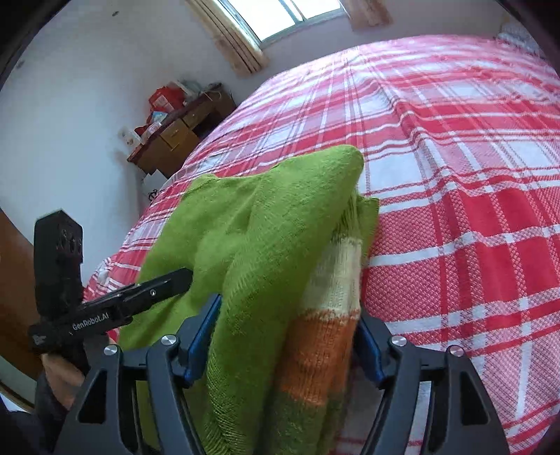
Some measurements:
The distance from the camera to the spot at (392, 134) comes out to 18 cm.
As far as I can tell, the spot at (241, 61) is 153 cm from the camera.
The 3D distance between the spot at (241, 61) and the spot at (257, 113) comes to 178 cm.
